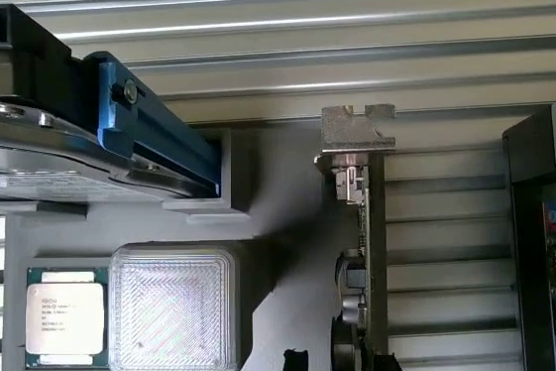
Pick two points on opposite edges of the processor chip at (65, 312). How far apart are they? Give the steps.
Actual size ≈ 3.8 cm
Edge pixels: (65, 283), (65, 354)
Size in pixels = 354 - 283 = 71 px
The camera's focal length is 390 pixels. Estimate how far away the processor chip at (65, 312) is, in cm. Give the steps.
Depth = focal length × actual size / size in pixels = 390 × 3.8 / 71 = 20.9 cm
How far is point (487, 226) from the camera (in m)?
0.22
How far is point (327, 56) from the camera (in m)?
0.23
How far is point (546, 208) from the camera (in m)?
0.20
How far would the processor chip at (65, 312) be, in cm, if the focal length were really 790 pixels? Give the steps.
Depth = focal length × actual size / size in pixels = 790 × 3.8 / 71 = 42.3 cm
